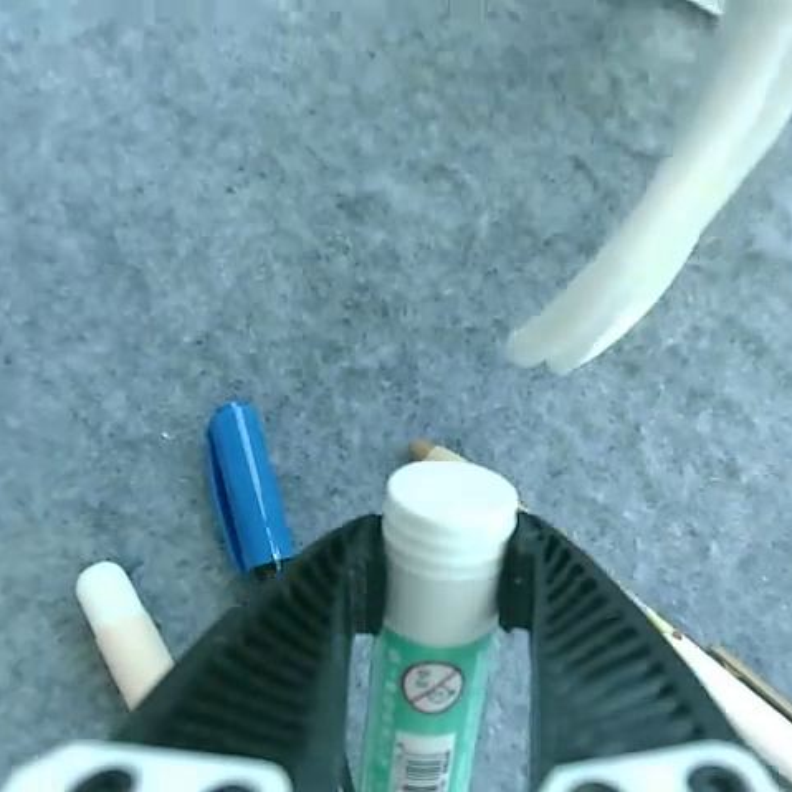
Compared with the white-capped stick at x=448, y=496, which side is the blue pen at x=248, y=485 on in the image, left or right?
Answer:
left
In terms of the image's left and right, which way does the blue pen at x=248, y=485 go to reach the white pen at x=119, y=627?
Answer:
left
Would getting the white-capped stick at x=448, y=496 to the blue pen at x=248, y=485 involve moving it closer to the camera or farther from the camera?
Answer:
farther
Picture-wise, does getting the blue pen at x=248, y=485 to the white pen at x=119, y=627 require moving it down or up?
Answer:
down
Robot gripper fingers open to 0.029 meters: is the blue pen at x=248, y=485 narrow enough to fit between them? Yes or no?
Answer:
yes
